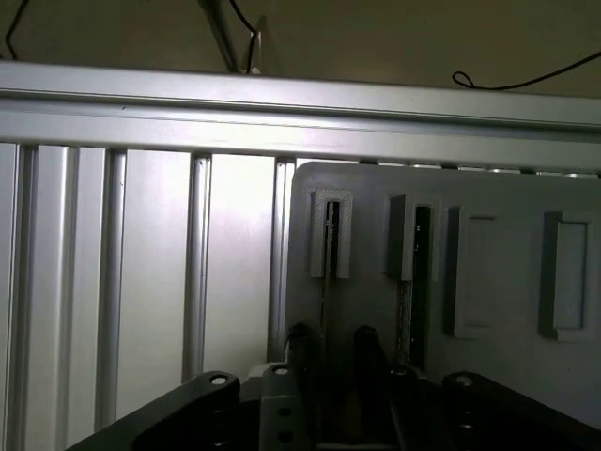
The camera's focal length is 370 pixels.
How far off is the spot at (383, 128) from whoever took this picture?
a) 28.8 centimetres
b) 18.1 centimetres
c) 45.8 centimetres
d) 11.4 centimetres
b
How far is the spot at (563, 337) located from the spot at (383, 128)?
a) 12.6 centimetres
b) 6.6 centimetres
a
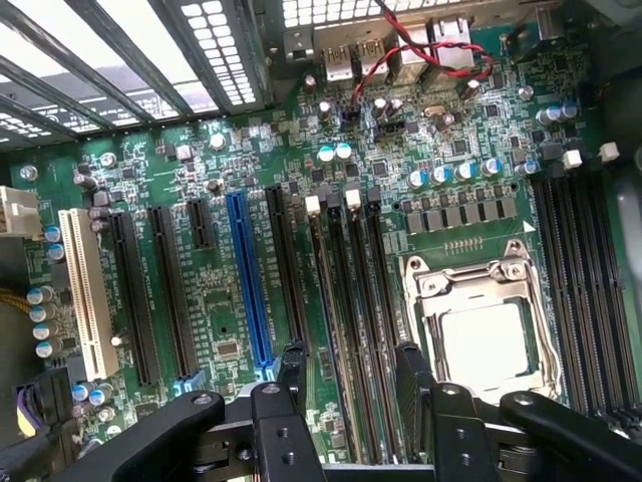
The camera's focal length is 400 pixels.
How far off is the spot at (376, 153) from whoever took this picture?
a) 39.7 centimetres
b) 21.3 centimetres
b
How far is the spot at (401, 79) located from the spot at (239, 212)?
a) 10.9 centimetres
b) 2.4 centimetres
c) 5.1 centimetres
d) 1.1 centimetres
a
